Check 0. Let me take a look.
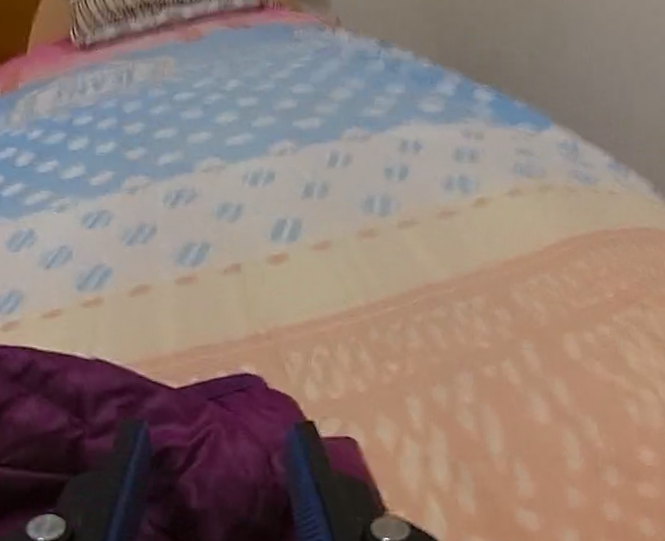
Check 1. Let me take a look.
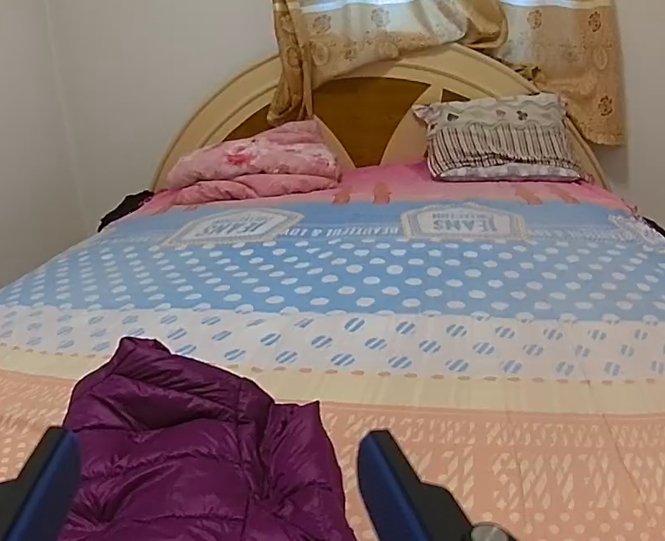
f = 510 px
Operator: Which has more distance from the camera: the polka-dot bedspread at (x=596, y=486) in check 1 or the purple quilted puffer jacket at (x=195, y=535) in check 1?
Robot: the polka-dot bedspread
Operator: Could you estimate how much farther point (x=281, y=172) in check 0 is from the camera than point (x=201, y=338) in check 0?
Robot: 16.4 cm
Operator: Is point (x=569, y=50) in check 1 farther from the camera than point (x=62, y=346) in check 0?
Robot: yes
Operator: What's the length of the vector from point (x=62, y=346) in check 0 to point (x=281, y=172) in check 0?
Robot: 24.5 cm
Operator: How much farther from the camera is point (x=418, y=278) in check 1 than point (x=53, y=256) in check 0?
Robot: 52.2 cm
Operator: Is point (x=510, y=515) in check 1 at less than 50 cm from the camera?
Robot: yes
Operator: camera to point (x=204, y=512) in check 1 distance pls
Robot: 27.4 cm
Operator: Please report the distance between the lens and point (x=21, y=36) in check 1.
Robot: 184.5 cm
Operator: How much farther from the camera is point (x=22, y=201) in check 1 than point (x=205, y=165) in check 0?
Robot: 148.7 cm
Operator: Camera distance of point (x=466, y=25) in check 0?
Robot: 163.8 cm
